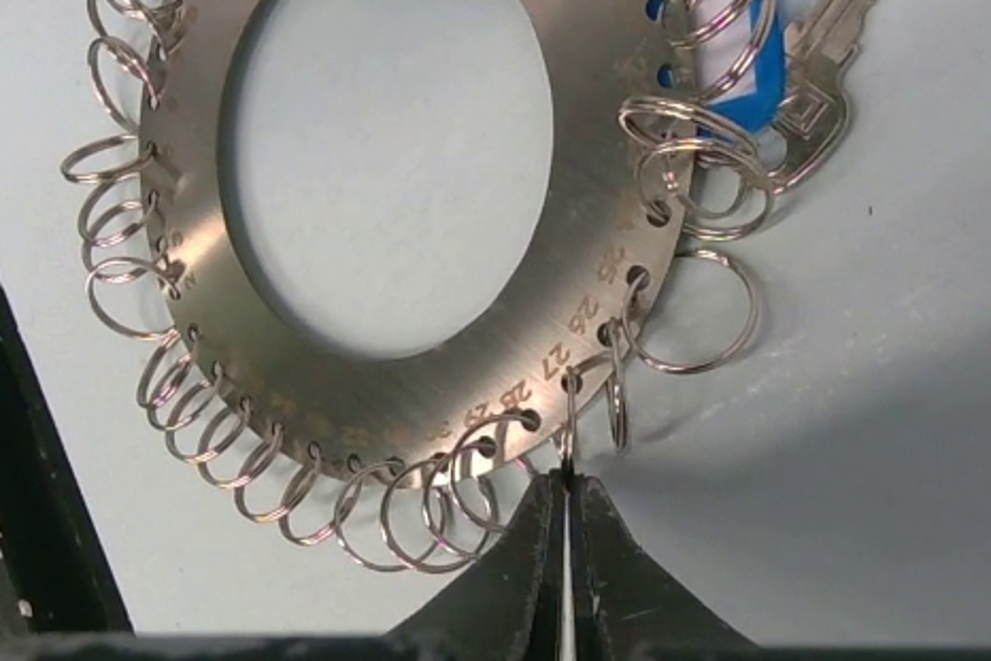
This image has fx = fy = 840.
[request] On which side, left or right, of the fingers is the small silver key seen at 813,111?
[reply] Hmm, right.
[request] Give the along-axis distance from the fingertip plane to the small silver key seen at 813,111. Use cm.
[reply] Approximately 3.7 cm.
